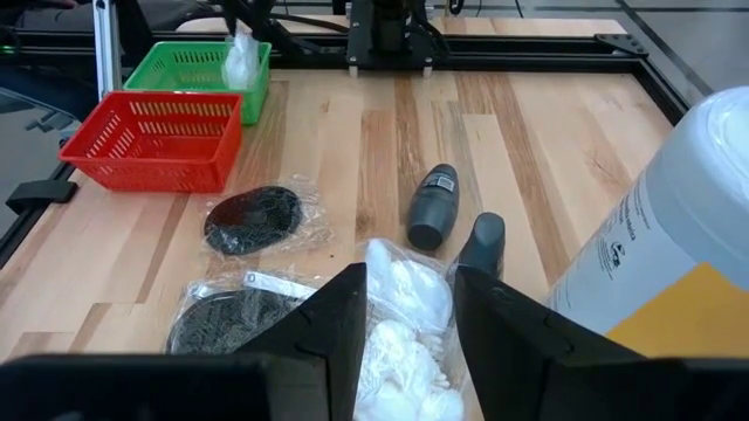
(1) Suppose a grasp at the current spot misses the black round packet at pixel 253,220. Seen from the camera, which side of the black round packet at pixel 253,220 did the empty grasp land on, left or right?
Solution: right
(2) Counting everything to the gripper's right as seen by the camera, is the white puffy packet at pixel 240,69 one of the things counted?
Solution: no
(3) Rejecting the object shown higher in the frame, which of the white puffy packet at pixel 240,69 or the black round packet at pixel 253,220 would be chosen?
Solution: the black round packet
